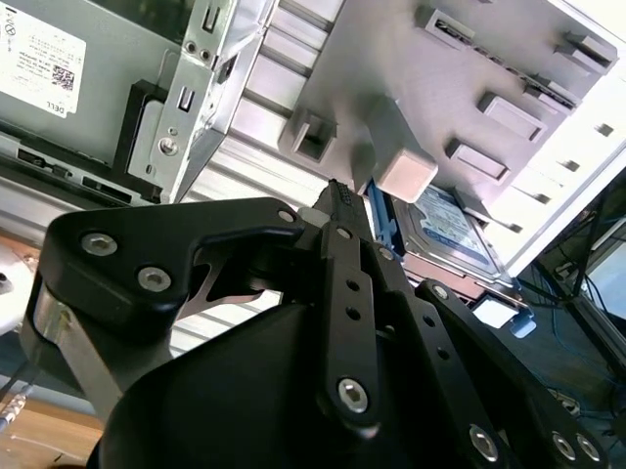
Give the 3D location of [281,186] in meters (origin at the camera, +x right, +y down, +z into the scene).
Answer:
(-0.031, -0.046, 0.391)

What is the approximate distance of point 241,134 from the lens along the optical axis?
36.3cm

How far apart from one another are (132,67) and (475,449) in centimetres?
20.3

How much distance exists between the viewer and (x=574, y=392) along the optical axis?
177.4cm

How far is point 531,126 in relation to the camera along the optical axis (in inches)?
13.13

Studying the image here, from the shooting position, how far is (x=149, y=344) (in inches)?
3.02

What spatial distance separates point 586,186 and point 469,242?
182 mm

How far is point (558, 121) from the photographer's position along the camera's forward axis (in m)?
0.340

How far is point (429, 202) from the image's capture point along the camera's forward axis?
0.325m

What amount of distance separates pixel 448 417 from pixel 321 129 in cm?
29.8

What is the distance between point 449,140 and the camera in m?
0.350

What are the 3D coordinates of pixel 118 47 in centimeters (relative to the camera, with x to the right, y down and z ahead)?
(-9.1, -8.7, 18.1)

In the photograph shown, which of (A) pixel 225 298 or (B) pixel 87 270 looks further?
(A) pixel 225 298

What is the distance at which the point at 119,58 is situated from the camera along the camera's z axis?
183 mm

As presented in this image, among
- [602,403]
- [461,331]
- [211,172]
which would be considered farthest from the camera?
[602,403]

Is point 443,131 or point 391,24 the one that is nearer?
point 391,24

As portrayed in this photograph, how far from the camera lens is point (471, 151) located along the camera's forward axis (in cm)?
34.7

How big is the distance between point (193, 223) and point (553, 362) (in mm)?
1996

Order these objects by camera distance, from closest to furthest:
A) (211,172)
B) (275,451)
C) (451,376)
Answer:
(275,451) < (451,376) < (211,172)

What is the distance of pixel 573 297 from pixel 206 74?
1.202 metres

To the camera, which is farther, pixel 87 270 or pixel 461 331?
pixel 461 331

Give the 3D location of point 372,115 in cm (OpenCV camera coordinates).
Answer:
(5.3, -10.1, 33.8)

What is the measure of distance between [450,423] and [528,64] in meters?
0.337
